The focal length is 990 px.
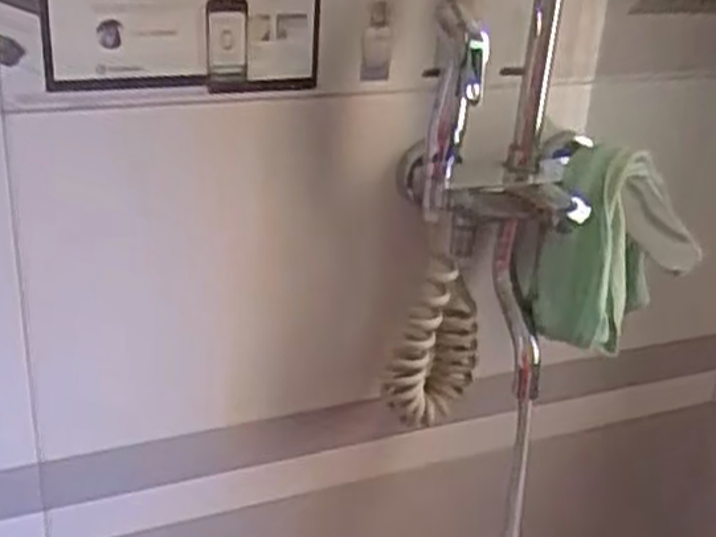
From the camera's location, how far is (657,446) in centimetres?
120.3

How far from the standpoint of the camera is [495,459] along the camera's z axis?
109.5 cm

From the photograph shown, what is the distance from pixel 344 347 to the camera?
886 millimetres

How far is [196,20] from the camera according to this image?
2.365 ft

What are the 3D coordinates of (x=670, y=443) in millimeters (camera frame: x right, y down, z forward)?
(379, 214, 1192)

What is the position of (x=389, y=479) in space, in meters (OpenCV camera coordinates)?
(0.033, 0.219, 1.012)

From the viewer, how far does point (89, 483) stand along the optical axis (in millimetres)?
847

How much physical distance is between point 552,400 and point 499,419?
78 millimetres

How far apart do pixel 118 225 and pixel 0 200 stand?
89 millimetres

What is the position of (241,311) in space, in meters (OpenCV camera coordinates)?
(-0.101, 0.038, 0.855)

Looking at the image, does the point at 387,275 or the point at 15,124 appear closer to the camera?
the point at 15,124

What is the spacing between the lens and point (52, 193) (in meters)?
0.751

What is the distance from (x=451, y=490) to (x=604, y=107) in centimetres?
42.9

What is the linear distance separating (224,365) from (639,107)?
1.577 feet

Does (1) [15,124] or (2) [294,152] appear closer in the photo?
(1) [15,124]

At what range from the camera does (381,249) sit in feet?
2.811

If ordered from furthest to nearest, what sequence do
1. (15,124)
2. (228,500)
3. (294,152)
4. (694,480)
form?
(694,480) > (228,500) > (294,152) > (15,124)

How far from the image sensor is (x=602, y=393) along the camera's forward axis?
112.2cm

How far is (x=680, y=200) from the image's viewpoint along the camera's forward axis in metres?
1.111

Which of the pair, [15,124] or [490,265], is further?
[490,265]

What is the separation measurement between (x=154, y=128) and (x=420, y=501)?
51.2 cm

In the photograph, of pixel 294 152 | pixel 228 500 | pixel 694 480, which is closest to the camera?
pixel 294 152

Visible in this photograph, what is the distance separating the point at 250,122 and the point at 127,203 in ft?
0.379
